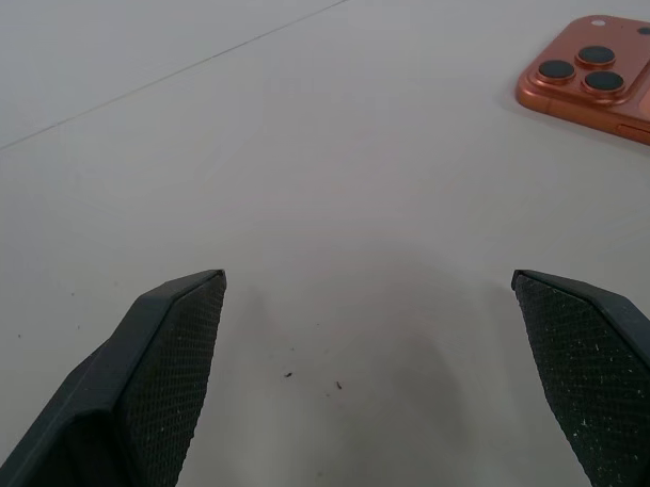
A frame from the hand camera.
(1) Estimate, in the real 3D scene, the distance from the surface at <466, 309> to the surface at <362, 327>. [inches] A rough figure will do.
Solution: approximately 1 inch
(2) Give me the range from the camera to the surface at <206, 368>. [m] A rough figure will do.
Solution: approximately 0.09 meters
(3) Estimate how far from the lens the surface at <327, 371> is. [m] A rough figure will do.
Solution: approximately 0.11 meters
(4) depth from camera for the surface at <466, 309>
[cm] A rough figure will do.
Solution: approximately 12 centimeters
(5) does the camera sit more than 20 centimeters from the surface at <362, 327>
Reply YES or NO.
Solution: NO
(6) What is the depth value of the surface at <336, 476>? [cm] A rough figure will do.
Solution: approximately 10 centimeters
